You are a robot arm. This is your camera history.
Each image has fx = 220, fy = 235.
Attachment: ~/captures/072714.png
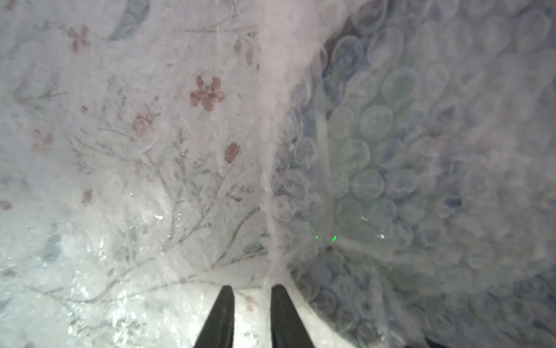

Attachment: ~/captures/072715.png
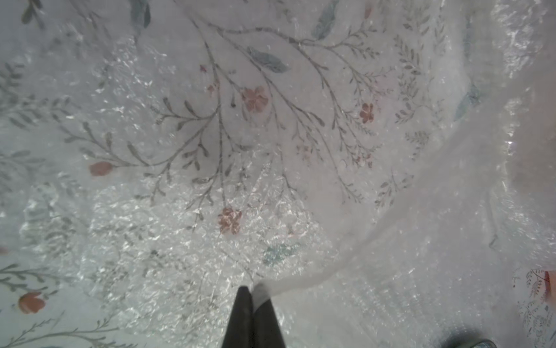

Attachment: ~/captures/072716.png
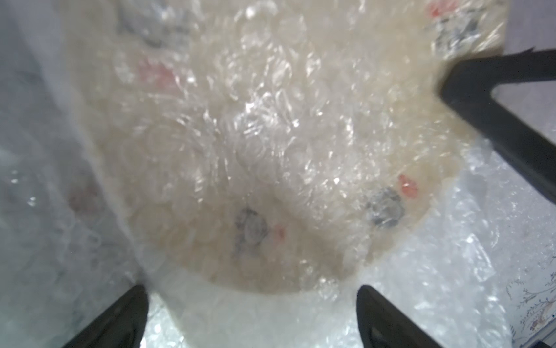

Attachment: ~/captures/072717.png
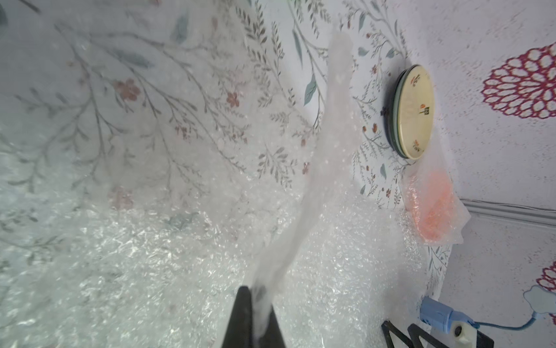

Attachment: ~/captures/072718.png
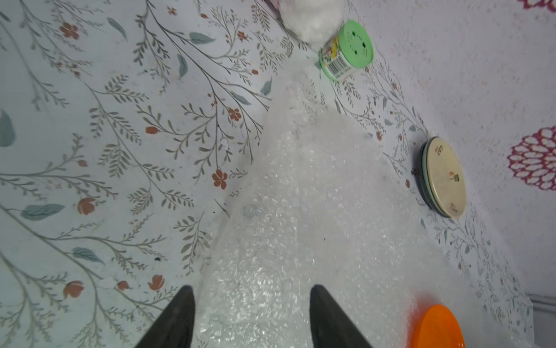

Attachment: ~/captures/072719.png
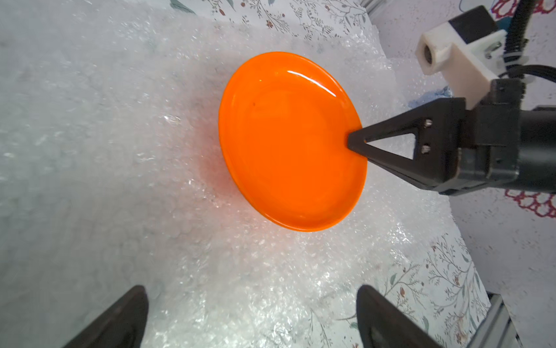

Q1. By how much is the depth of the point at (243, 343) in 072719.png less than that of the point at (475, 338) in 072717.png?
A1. 22.9 centimeters.

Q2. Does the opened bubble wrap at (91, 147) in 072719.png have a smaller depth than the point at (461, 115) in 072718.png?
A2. Yes.

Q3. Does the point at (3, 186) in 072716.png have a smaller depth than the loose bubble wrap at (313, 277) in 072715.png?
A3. Yes.

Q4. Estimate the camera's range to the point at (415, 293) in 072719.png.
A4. 32.9 centimeters.

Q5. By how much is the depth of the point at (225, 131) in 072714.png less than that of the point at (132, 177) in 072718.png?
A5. 7.6 centimeters.

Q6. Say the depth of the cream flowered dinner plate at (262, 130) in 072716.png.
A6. 9.2 centimeters.

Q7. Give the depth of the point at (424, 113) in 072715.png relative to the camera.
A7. 19.1 centimeters.

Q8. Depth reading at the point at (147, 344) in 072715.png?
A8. 14.3 centimeters.

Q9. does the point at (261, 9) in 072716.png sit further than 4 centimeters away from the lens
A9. Yes.

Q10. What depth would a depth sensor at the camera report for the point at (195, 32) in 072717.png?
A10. 18.0 centimeters.

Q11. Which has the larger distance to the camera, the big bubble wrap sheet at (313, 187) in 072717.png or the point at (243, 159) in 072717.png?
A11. The big bubble wrap sheet at (313, 187) in 072717.png.

